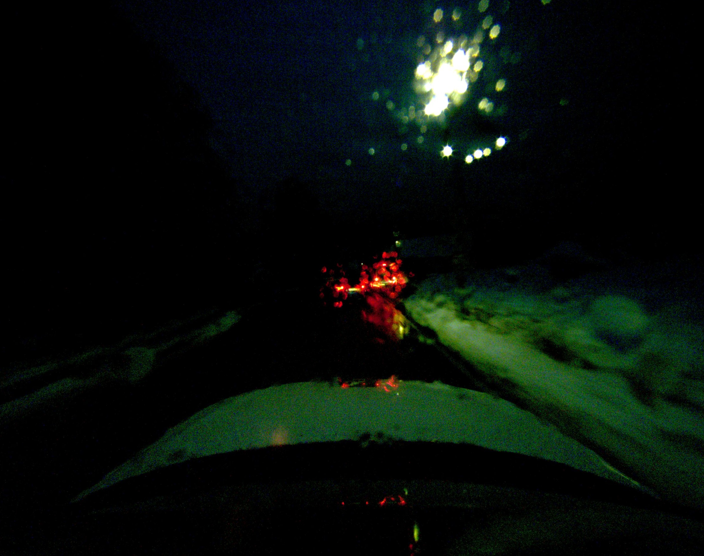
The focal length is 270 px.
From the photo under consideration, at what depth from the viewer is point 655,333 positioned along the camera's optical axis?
4729mm

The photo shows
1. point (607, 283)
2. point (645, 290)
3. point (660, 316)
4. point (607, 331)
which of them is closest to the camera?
point (607, 331)

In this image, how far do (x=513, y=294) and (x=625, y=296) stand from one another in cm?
329

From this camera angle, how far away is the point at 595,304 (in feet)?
25.6

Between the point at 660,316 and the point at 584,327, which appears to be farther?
the point at 660,316

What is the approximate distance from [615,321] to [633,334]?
1027 millimetres

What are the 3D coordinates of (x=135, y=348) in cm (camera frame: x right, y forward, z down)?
(-548, 701, 178)

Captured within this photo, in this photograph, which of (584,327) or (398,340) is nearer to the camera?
(584,327)

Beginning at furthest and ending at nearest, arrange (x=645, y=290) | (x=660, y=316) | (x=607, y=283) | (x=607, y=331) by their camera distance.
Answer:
(x=607, y=283) → (x=645, y=290) → (x=660, y=316) → (x=607, y=331)

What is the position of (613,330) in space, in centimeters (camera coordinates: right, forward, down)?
(503, 513, 100)

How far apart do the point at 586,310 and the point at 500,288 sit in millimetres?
6361

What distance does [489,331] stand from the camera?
5871 millimetres

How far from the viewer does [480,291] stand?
43.2ft

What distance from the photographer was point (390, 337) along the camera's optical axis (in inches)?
275

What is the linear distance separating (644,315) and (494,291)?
6.61m

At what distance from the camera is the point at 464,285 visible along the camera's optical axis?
1670cm

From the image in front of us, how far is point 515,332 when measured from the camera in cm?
551

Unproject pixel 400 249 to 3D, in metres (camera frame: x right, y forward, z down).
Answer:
(13.26, 71.56, -7.57)

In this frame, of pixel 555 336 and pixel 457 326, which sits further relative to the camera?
pixel 457 326

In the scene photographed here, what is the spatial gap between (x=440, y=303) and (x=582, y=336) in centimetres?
530

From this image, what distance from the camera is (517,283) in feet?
48.4

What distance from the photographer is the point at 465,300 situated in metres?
10.3

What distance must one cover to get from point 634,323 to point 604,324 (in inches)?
20.0
